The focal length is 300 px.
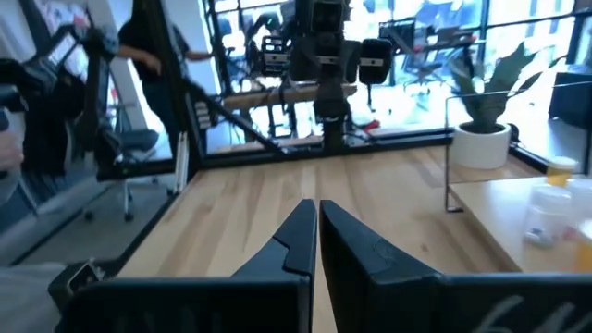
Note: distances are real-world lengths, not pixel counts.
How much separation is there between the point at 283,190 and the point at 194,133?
28.6cm

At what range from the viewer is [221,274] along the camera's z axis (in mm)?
479

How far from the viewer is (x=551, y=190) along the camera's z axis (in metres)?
0.47

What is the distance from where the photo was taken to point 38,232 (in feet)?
7.76

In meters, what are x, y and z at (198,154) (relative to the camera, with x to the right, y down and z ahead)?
(-0.272, -0.038, 0.829)

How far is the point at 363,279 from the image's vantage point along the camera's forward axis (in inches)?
2.48

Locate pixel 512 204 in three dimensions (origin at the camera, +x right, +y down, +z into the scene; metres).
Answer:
(0.331, 0.055, 0.456)

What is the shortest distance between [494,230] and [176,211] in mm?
630

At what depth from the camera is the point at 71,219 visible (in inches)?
97.83

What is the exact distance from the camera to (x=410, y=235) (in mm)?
504

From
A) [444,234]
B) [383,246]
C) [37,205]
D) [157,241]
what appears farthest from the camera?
[37,205]

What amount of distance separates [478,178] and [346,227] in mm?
658

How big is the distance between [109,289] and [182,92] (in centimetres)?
80.3

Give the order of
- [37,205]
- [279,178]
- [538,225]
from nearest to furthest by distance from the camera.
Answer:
[538,225], [279,178], [37,205]

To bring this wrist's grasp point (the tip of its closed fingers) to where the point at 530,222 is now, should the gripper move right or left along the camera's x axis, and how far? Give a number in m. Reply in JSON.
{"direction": "right", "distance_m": 0.315}

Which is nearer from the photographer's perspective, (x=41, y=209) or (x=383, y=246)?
(x=383, y=246)

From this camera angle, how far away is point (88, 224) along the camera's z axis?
2.38 m

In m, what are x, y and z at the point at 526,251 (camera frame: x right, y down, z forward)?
(0.284, 0.102, 0.368)

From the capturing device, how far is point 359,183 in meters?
0.71

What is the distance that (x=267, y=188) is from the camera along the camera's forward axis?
744 mm

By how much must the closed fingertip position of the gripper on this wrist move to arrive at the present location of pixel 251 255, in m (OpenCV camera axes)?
(-0.088, 0.129, 0.402)

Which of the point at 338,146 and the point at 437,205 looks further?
the point at 338,146

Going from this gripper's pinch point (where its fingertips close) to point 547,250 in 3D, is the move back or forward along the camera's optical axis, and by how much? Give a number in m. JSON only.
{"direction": "forward", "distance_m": 0.255}

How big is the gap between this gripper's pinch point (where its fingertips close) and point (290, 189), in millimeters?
615

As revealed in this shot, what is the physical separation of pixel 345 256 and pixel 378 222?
1.651ft

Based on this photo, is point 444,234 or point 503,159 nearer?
point 444,234

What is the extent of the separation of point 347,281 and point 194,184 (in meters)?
0.82
